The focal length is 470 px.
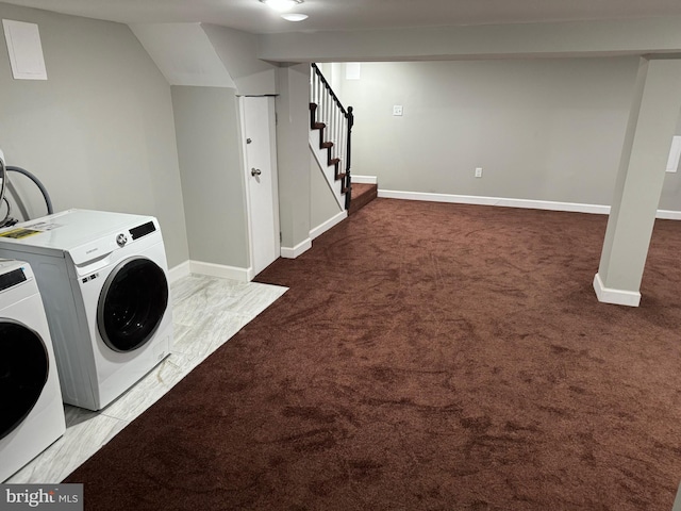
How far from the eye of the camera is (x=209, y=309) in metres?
3.49

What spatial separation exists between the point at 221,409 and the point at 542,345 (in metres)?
2.04

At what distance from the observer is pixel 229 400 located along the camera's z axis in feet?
8.07

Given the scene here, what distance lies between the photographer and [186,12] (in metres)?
2.55

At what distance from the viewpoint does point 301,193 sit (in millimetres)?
4480

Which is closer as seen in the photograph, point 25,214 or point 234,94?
point 25,214

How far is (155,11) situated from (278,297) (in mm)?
2078

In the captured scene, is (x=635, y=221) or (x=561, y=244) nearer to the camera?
(x=635, y=221)

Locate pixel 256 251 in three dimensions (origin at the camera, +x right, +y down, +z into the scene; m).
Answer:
(-0.73, -0.03, 4.07)

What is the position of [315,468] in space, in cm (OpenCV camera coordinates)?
(-11, 93, 203)

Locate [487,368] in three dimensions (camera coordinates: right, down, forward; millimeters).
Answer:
(877, 675, 2773)

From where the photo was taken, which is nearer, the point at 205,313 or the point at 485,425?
the point at 485,425

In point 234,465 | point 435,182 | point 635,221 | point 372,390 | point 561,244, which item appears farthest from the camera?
point 435,182

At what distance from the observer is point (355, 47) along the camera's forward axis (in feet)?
10.9

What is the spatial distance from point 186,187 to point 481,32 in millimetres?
2513

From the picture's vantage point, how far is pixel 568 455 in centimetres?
213

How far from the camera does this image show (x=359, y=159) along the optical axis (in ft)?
23.0

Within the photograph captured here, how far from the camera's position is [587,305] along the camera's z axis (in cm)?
362

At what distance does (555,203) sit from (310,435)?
213 inches

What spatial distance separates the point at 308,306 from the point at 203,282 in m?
1.02

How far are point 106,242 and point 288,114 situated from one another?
7.45 feet

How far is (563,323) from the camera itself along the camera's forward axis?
10.9 feet

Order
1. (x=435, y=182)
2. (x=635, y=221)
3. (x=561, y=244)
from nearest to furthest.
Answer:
1. (x=635, y=221)
2. (x=561, y=244)
3. (x=435, y=182)
